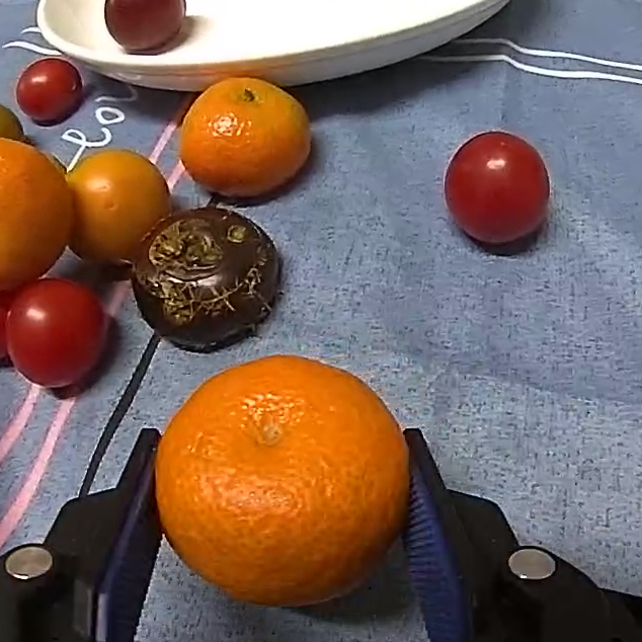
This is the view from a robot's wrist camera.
Which sits further from the lens, the red tomato at 495,189 or the white plate? Answer in a sentence.

That's the white plate.

Let me know whether the orange at 282,468 exceeds 3 inches in width. True or false?

False.

Guess how far the orange at 282,468 is from the lens. Tell me briefly.

Close to 3.6 inches.

